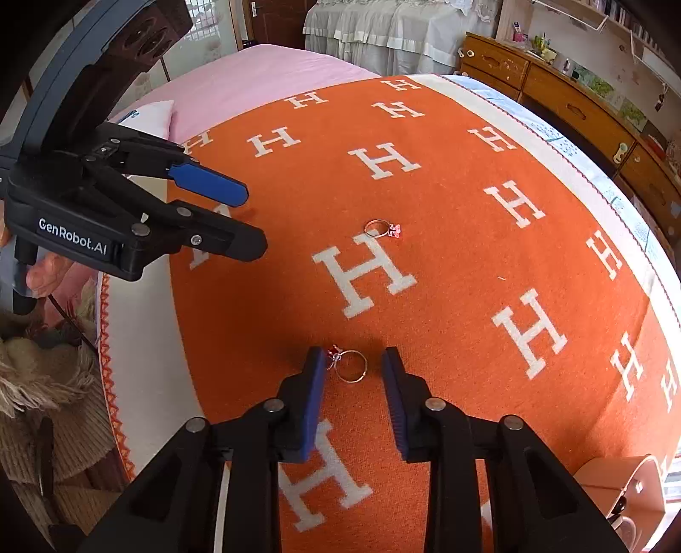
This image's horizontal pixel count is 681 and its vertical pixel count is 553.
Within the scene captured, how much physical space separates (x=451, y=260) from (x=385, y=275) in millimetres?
44

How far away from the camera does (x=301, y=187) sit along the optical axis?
18.4 cm

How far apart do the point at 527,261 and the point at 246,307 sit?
188 mm

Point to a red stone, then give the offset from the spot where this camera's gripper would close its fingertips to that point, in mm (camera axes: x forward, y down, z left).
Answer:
(351,367), offset (-2, 1, 1)

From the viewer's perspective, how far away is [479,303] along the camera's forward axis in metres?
0.14

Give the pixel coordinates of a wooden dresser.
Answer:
[575, 106]

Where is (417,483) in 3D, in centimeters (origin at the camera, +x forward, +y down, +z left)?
(9.9, 9.3, -3.2)

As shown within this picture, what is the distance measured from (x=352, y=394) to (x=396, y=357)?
0.03 m

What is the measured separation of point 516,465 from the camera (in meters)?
0.05

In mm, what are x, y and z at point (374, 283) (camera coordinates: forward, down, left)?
(147, -5, -13)

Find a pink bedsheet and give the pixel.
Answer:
[272, 72]

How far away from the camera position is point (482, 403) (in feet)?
0.38

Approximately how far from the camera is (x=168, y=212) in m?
0.08

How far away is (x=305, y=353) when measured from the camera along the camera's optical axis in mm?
130

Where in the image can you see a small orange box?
(622,489)

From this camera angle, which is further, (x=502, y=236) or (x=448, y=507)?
(x=502, y=236)

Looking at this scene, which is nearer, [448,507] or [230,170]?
[448,507]

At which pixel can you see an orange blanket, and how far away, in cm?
(447, 204), 17.4 cm

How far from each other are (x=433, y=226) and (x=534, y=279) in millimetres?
81

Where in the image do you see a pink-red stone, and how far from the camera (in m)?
[379, 229], 0.164 m

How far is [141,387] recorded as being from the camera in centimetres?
11.8

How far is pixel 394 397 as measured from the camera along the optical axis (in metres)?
0.09

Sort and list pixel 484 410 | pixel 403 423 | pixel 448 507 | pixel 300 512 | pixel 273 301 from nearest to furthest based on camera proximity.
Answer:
pixel 448 507 → pixel 403 423 → pixel 300 512 → pixel 484 410 → pixel 273 301
